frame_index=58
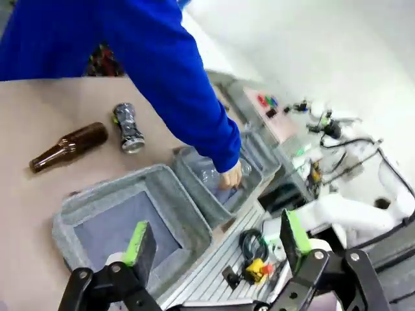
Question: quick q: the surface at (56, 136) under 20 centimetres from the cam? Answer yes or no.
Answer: No

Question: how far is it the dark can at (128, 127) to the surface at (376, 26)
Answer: Around 380.0 centimetres.

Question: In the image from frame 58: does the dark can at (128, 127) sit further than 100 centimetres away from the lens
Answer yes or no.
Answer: No

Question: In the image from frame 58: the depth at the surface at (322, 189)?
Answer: About 229.2 centimetres from the camera.

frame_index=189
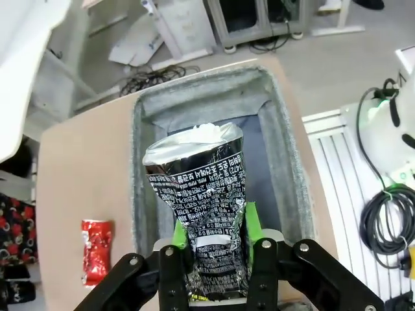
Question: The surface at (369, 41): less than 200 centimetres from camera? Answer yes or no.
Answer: Yes

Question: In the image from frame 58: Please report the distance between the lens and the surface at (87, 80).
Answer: 58.3 centimetres, roughly.

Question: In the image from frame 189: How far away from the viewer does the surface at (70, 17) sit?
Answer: 160.4 centimetres or so.

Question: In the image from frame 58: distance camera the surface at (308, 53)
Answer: Roughly 317.0 centimetres.

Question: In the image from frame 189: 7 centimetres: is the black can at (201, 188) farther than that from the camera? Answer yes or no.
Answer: Yes

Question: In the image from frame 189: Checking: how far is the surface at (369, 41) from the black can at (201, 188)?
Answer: Approximately 189.8 centimetres.

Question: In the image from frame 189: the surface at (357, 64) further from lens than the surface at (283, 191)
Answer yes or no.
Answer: Yes

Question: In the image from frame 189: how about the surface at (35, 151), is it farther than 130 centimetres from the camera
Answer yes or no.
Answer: Yes

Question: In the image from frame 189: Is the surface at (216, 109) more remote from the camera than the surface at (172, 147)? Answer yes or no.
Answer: Yes

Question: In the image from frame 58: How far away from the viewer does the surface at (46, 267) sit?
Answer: That's 29.7 centimetres.

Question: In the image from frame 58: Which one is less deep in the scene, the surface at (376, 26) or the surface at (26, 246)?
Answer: It looks like the surface at (26, 246) is nearer.

